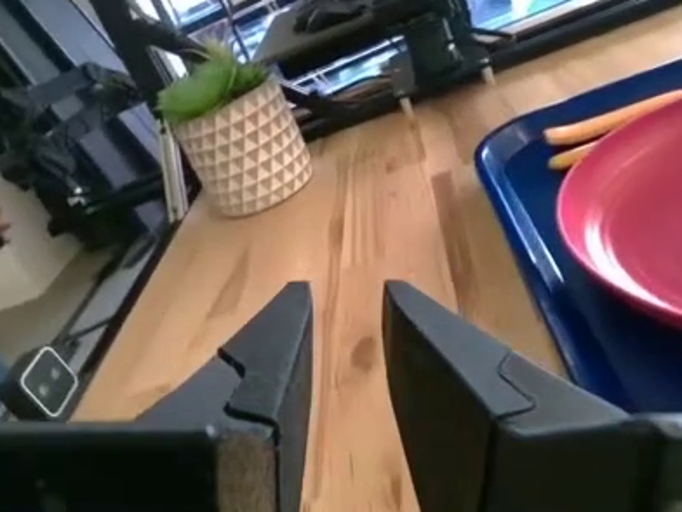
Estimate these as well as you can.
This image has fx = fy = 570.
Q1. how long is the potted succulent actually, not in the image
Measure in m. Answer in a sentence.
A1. My estimate is 0.179 m.

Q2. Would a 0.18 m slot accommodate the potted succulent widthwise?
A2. yes

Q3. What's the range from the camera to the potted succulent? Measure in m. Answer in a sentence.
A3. The depth is 0.592 m.

